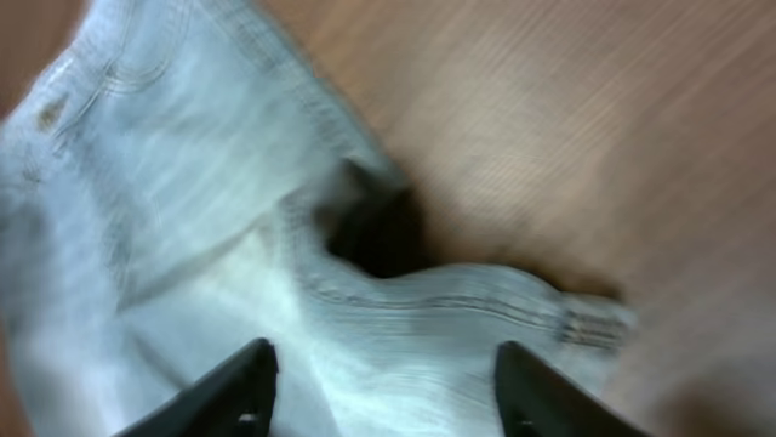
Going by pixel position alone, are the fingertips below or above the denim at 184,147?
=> In the picture, the fingertips are below the denim at 184,147.
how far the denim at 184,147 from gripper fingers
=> Around 25.3 cm to the denim at 184,147.
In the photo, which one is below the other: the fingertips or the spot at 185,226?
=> The fingertips appear below the spot at 185,226 in the photo.
